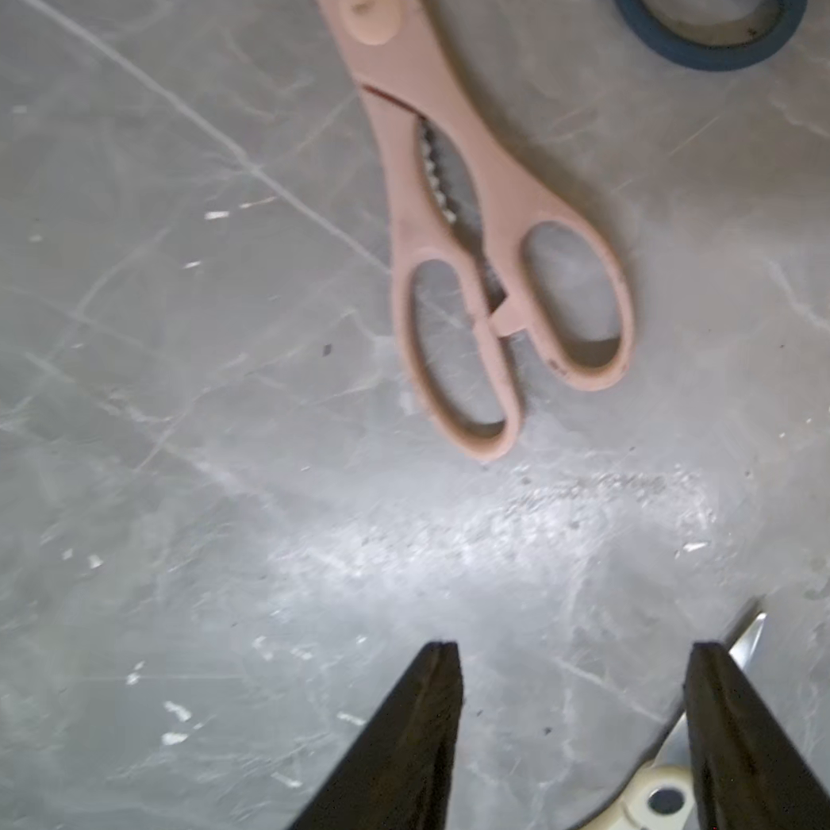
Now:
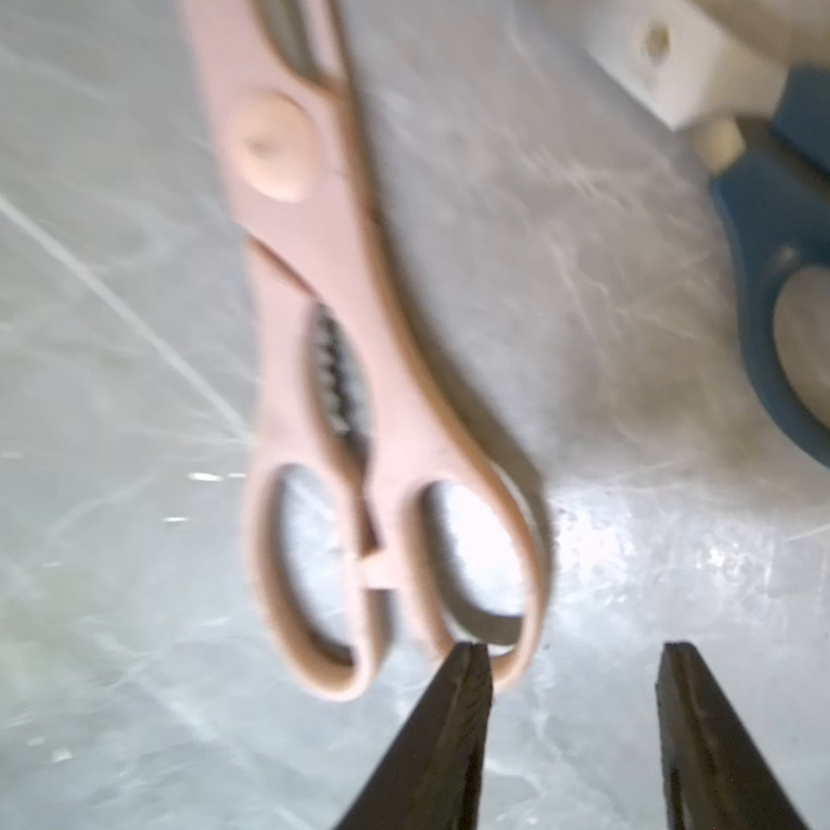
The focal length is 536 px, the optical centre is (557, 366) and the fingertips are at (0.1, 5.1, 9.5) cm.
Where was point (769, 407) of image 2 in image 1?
[634, 29]
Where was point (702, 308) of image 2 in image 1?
out of view
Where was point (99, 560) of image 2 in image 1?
[123, 327]
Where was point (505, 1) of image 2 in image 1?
out of view
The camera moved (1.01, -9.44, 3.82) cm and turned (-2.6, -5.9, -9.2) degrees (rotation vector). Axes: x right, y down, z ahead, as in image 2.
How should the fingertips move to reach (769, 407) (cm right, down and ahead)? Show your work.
Same point in image 1: (634, 29)
Lens distortion: small, but non-square pixels can throw off triangulation
Estimated depth ~ 10.1 cm
Right of the camera = (x - centre x) * depth / focal length = (769 - 557) * 10.1 / 536 = 4.0 cm
Down from the camera = (y - centre y) * depth / focal length = (407 - 366) * 10.1 / 536 = 0.8 cm
Offset = (right, down, depth) - fingertips = (4.0, 0.8, 10.1) - (0.1, 5.1, 9.5) = (3.9, -4.3, 0.6) cm
Would the fingertips close on that exact spot? no
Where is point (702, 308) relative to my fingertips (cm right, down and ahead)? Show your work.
Same point in image 1: out of view, so can't triangulate
Estimated depth ~ 10.4 cm
Right of the camera = (x - centre x) * depth / focal length = (702 - 557) * 10.4 / 536 = 2.8 cm
Down from the camera = (y - centre y) * depth / focal length = (308 - 366) * 10.4 / 536 = -1.1 cm
Offset = (right, down, depth) - fingertips = (2.8, -1.1, 10.4) - (0.1, 5.1, 9.5) = (2.7, -6.2, 0.9) cm
Would the fingertips close on that exact spot? no
